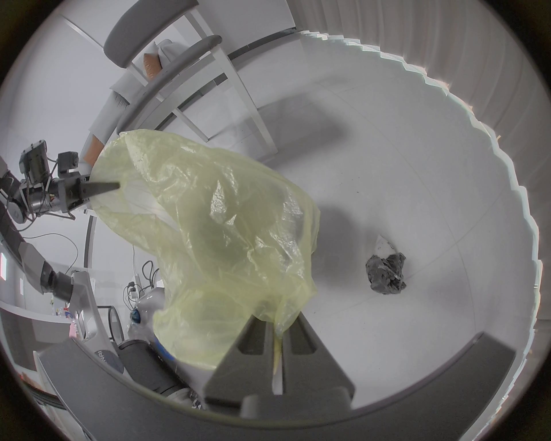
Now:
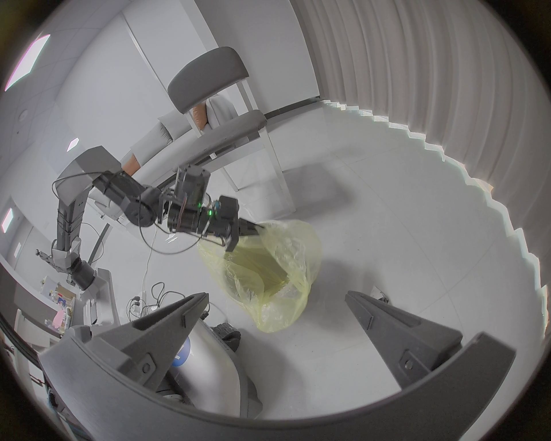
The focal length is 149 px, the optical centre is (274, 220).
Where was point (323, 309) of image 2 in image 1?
[323, 265]
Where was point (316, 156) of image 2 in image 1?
[297, 87]
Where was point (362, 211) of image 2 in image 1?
[358, 146]
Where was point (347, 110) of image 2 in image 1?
[330, 40]
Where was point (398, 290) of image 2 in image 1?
[405, 239]
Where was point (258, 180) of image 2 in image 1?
[230, 123]
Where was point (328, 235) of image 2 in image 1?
[320, 177]
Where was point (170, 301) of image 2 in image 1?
[161, 278]
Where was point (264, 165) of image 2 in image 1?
[236, 106]
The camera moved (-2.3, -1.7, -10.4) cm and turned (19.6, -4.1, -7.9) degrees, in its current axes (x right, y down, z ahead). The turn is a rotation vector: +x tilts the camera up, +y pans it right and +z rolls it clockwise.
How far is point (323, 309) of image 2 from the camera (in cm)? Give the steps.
Same point in image 1: (323, 265)
Lens distortion: too large to triangulate
Depth ≈ 43.2 cm
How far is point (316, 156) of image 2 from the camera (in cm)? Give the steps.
Same point in image 1: (297, 87)
Lens distortion: too large to triangulate
Depth ≈ 96.4 cm
